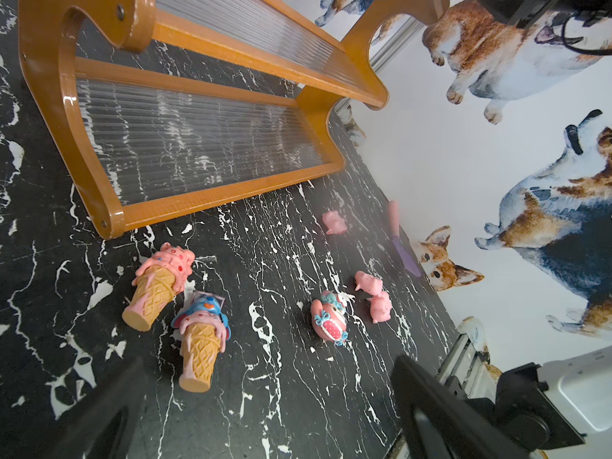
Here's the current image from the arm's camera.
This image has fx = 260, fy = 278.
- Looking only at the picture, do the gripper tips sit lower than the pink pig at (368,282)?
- yes
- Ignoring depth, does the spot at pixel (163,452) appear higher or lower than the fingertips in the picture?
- lower
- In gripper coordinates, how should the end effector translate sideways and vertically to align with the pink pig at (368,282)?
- right 159 millimeters, down 179 millimeters
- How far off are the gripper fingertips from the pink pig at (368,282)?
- 359 millimeters
